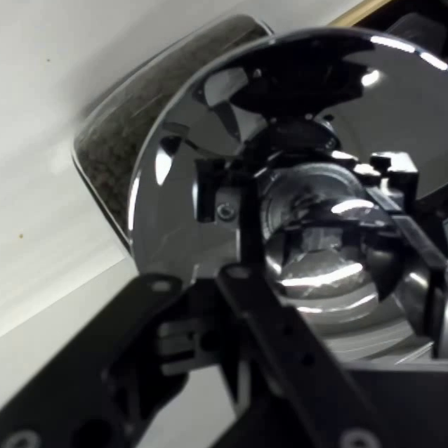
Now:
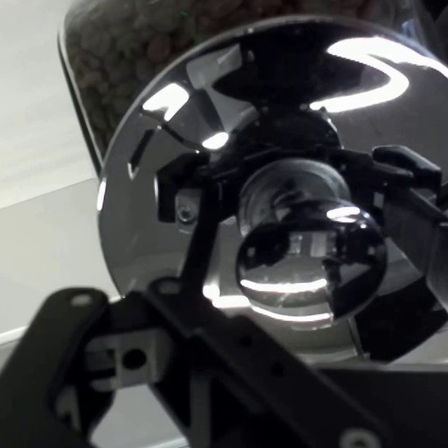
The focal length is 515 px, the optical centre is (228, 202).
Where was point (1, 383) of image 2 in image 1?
on the gripper
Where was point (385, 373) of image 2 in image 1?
on the gripper
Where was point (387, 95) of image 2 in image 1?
hidden
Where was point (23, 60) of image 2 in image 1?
[44, 180]
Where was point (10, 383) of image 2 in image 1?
on the gripper
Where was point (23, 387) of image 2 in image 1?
on the gripper
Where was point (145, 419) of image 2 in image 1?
out of view
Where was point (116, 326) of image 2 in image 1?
on the gripper
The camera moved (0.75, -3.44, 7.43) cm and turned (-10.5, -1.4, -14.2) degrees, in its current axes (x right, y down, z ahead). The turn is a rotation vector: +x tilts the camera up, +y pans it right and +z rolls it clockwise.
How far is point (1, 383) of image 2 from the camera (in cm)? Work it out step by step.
Match in image 1: it moves with the camera, so can't triangulate
Estimated depth ≈ 8.8 cm
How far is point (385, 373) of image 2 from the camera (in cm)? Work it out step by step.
Match in image 1: it moves with the camera, so can't triangulate
Estimated depth ≈ 9.4 cm
